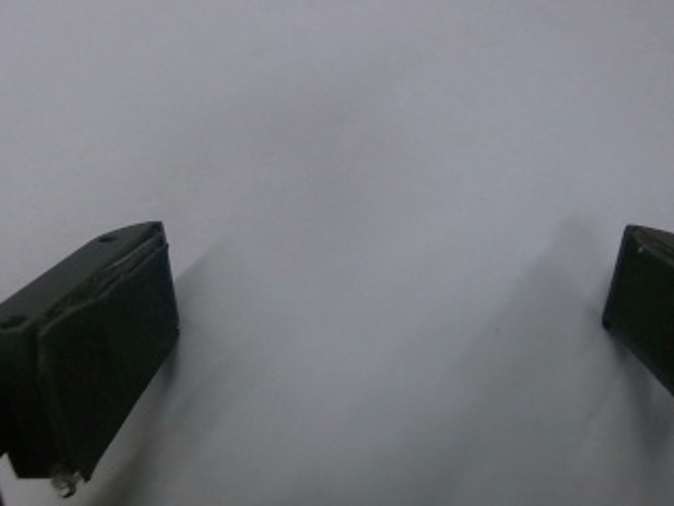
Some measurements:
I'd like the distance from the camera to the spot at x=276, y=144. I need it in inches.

about 4.6 in

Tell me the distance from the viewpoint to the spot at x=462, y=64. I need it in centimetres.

about 12.7 cm

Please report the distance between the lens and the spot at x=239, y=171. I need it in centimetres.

about 11.4 cm

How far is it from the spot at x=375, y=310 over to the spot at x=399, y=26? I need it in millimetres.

about 87 mm

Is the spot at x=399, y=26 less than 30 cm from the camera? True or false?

true

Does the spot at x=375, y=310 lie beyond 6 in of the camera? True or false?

false

